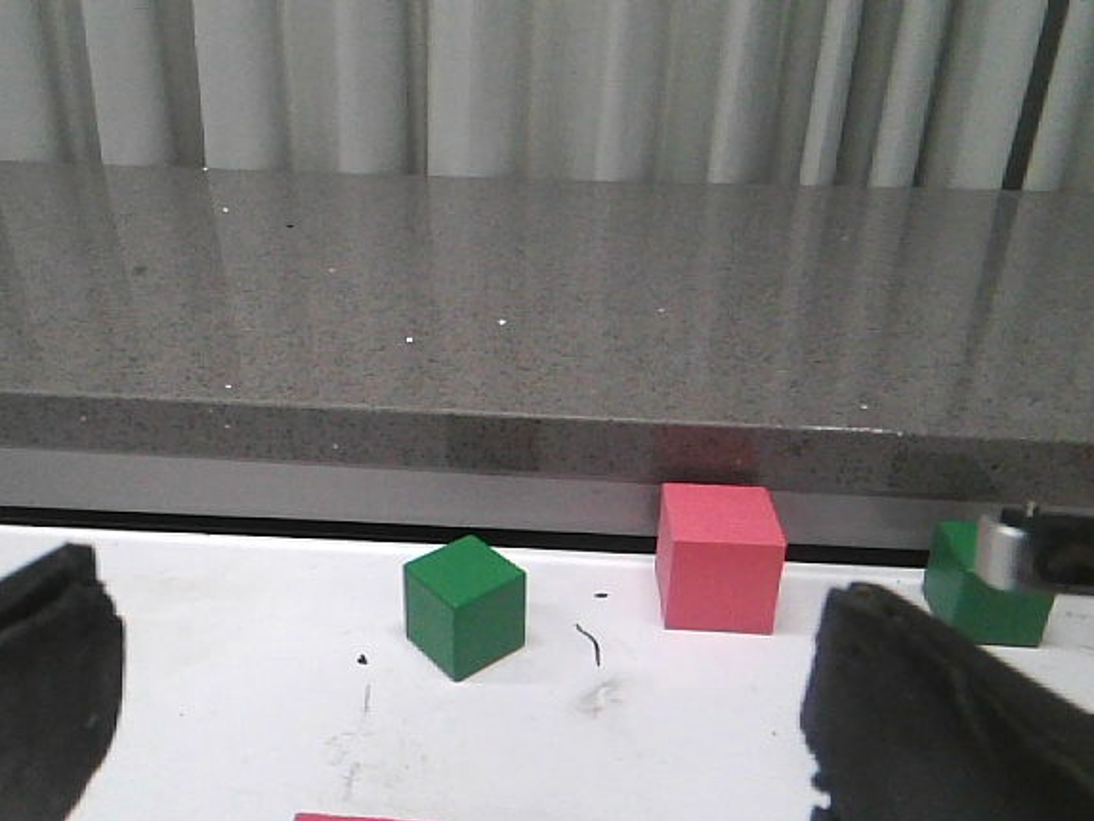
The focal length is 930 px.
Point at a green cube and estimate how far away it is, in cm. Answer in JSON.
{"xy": [466, 592], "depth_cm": 47.5}
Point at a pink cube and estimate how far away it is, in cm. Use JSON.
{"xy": [720, 554], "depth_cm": 49.9}
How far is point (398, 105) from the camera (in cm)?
113.3
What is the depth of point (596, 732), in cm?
45.7
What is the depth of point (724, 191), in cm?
107.7
